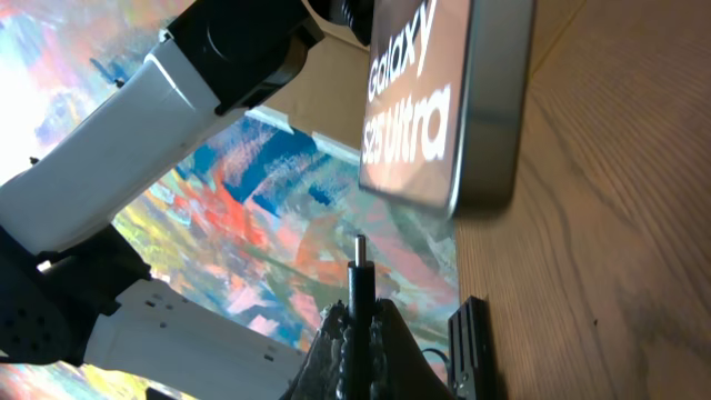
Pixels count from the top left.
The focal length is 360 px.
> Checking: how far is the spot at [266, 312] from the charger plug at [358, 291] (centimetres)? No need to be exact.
Approximately 109 centimetres.
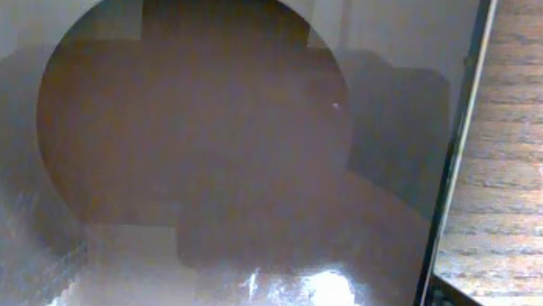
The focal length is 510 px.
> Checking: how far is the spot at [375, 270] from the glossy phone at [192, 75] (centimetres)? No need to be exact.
Approximately 5 centimetres.
